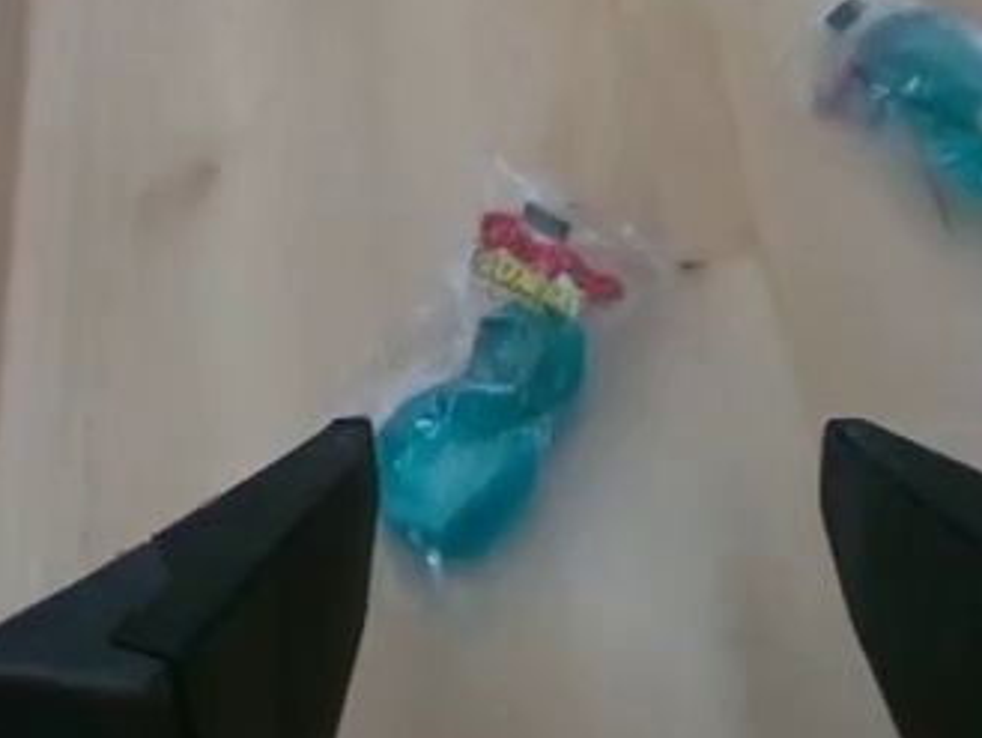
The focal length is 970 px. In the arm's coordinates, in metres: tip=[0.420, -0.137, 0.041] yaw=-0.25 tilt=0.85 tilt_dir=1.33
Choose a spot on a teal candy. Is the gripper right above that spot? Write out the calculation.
Teal candy: at (464, 443)
Going straight down, the gripper lands at: (586, 550)
Error right in the image ≈ -0.018 m
Error up in the image ≈ 0.013 m
Image right, in the arm's axes = (cos(yaw), sin(yaw)) = (cos(-0.25), sin(-0.25)) = (0.969, -0.247)
Image up, in the arm's axes = (-sin(yaw), cos(yaw)) = (0.247, 0.969)
Move = error right × image right + error up × image up = -0.018 × (0.969, -0.247) + 0.013 × (0.247, 0.969) = (-0.014, 0.017) m
Goal = tip + move = (0.420, -0.137) + (-0.014, 0.017) = (0.406, -0.120) m
Distance to move = √((-0.014)² + 0.017²) = 0.022 m
Lined up (within 0.02 m)? 0.022 ≥ 0.02, so no
